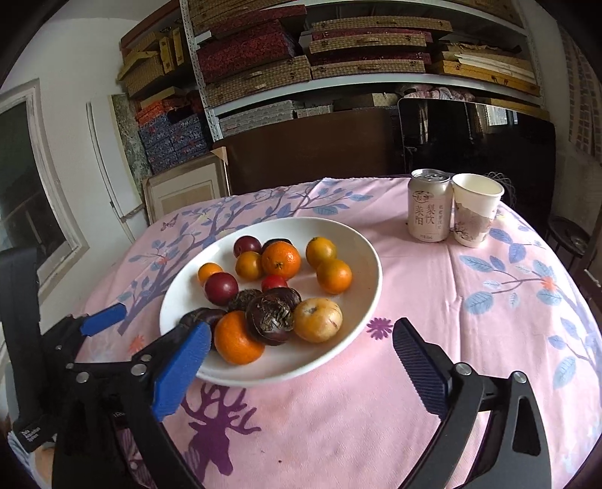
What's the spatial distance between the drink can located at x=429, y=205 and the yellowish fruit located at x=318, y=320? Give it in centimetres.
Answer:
19.9 centimetres
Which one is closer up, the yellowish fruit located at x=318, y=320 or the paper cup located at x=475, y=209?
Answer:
the yellowish fruit
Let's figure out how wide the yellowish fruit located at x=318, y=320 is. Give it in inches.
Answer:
1.6 inches
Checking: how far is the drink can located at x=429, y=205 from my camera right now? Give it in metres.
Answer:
0.253 metres
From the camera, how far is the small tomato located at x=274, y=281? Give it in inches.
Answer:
9.4 inches
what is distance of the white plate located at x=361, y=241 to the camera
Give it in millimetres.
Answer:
262 millimetres
